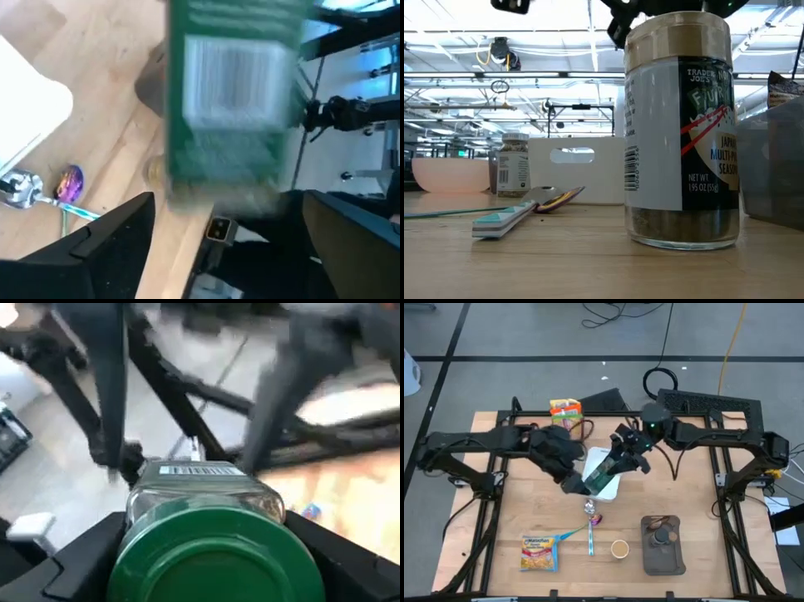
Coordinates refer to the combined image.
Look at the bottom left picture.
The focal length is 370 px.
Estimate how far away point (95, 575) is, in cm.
6.9
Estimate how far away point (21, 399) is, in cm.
535.9
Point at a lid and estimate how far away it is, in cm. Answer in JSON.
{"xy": [217, 578], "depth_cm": 6.9}
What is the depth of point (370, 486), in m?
0.509
